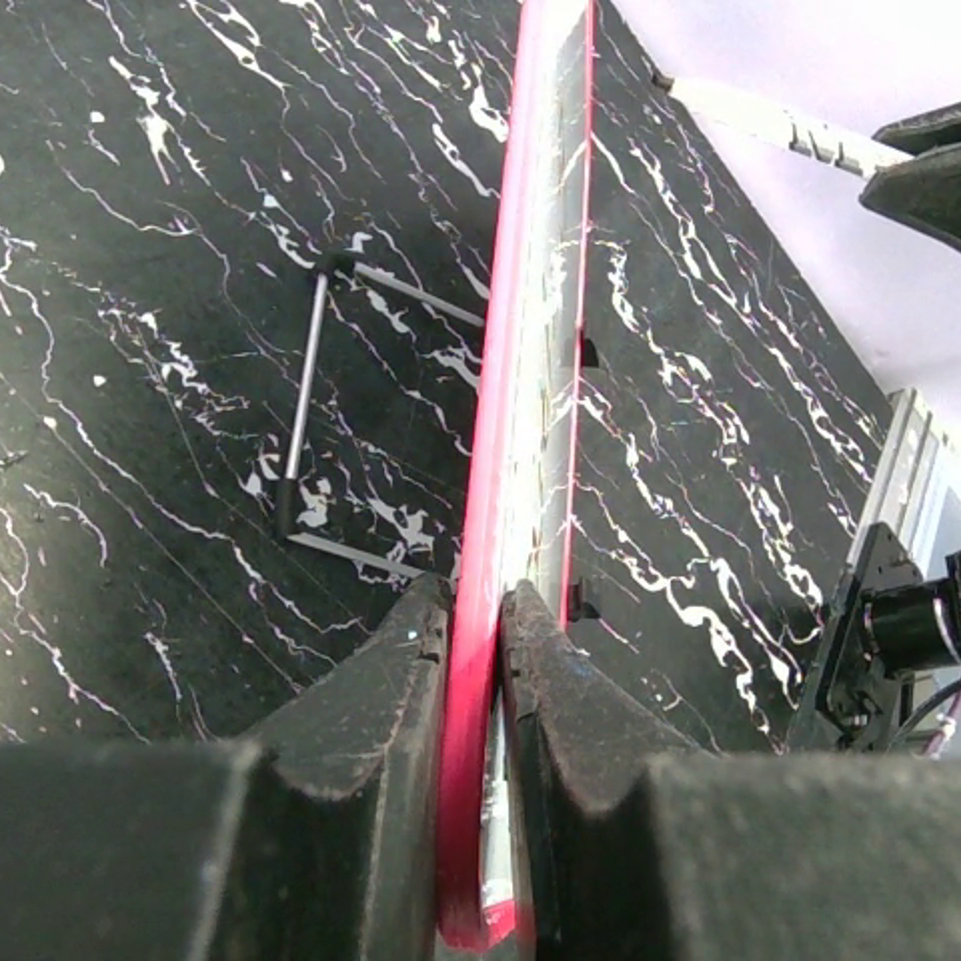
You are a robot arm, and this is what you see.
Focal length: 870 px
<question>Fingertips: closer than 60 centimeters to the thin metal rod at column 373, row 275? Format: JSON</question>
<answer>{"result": true}</answer>
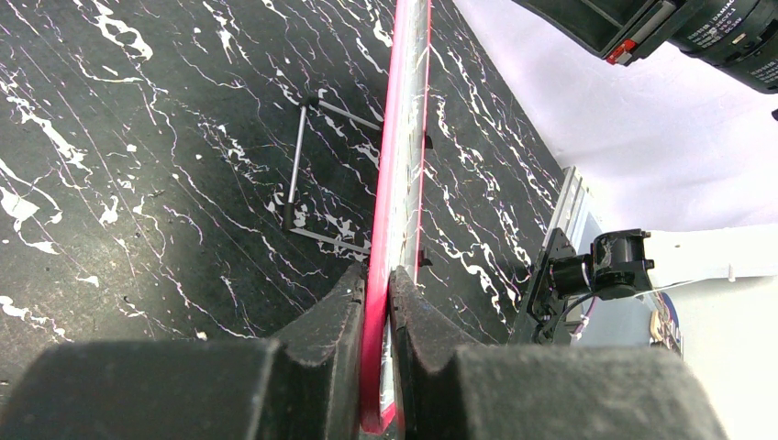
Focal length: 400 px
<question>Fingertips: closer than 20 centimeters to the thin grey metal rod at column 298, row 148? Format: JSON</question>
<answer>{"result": false}</answer>
